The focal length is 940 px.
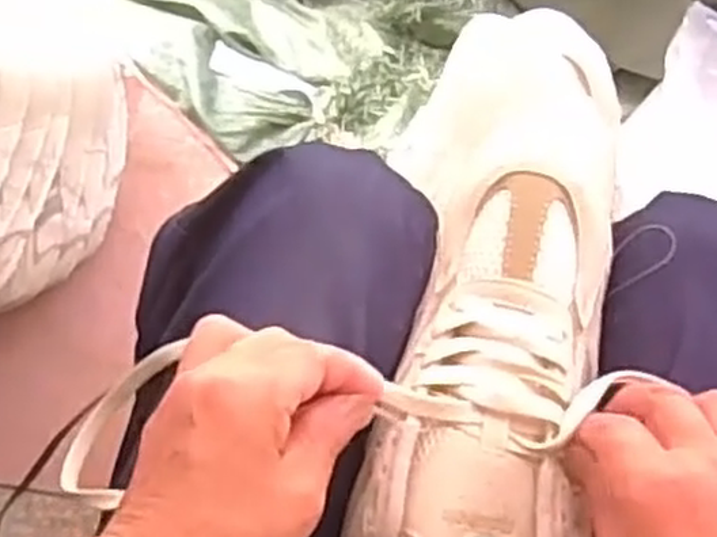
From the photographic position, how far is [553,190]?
392mm

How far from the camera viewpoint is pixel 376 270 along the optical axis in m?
0.40

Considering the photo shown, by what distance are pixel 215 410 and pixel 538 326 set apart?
140mm

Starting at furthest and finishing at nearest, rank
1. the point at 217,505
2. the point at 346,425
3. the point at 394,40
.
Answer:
the point at 394,40 → the point at 346,425 → the point at 217,505

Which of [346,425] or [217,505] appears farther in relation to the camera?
[346,425]

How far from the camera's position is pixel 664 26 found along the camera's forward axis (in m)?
0.81

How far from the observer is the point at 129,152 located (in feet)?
3.06

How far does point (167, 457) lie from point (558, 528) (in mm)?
146

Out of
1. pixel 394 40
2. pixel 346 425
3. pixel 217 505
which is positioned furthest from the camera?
pixel 394 40

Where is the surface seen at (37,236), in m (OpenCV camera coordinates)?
(-0.256, -0.027, 0.761)

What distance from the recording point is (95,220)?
82.4 centimetres

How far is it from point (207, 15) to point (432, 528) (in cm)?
68.1

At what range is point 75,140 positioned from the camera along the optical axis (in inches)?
30.95

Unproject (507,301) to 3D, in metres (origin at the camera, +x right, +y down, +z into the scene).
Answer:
(0.060, 0.013, 0.381)

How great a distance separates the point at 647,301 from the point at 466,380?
102 mm

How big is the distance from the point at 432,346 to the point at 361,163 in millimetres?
102

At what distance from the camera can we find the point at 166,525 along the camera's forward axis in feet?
0.96

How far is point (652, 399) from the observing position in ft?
1.14

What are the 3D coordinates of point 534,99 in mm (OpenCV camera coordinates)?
(88, -85, 461)

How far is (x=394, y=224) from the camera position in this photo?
0.41 meters

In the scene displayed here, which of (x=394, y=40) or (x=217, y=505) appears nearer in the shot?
(x=217, y=505)

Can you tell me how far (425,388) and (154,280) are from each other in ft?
0.54
